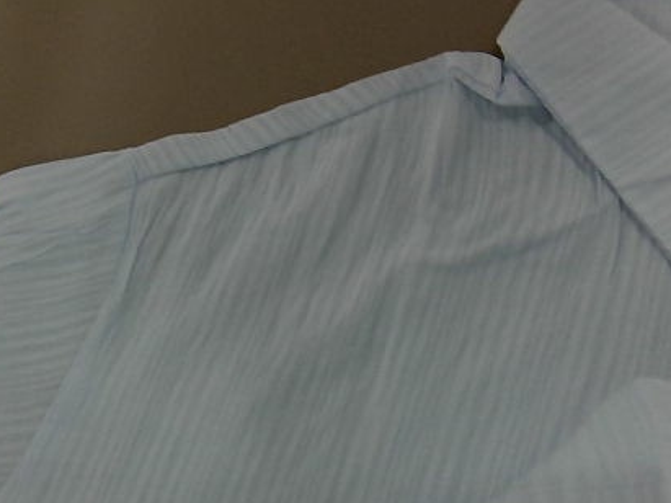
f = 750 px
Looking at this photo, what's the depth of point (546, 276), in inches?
10.9 inches

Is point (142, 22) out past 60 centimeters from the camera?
no

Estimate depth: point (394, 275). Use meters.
0.284 meters

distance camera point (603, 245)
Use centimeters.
27.6 centimeters

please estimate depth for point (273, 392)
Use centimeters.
28.0 centimeters

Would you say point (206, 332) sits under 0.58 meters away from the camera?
yes

